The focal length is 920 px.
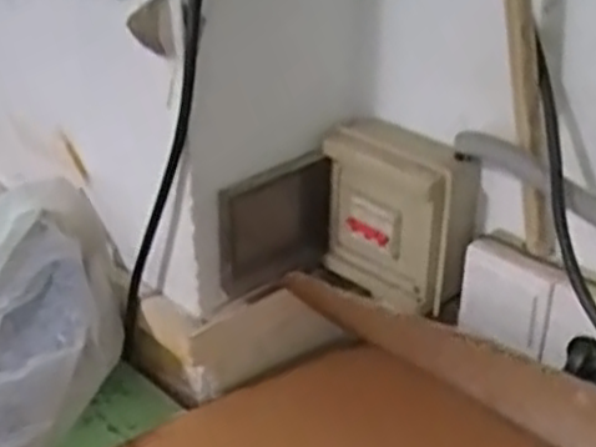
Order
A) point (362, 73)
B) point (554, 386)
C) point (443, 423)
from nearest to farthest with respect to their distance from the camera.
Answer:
point (554, 386), point (362, 73), point (443, 423)

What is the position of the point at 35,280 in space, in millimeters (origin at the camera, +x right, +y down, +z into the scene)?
(-229, 50, 798)

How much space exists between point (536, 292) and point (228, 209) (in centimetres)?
27.3

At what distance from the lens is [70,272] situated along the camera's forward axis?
82.0 cm

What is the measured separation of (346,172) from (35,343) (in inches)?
12.53

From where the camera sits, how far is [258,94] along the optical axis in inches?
31.54

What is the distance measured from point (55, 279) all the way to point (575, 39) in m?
0.475

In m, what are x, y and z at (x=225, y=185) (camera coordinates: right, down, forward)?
(-0.065, -0.034, 0.819)

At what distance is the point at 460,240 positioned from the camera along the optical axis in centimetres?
83.2

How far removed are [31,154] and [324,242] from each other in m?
0.340

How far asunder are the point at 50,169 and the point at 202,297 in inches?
10.59

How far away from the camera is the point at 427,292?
2.745ft

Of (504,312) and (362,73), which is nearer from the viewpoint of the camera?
(504,312)

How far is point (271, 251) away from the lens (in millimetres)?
888

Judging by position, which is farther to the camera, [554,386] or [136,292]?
[136,292]

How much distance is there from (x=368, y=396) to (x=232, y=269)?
20.2 cm

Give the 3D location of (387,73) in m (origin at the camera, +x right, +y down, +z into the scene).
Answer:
(0.086, -0.145, 0.900)

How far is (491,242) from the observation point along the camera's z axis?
809 mm

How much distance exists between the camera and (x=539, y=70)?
716 mm

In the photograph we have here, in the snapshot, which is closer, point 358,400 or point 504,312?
point 504,312

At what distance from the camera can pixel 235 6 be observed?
75.0cm

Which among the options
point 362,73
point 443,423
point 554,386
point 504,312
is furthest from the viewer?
point 443,423

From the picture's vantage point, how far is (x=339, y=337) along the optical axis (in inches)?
39.46
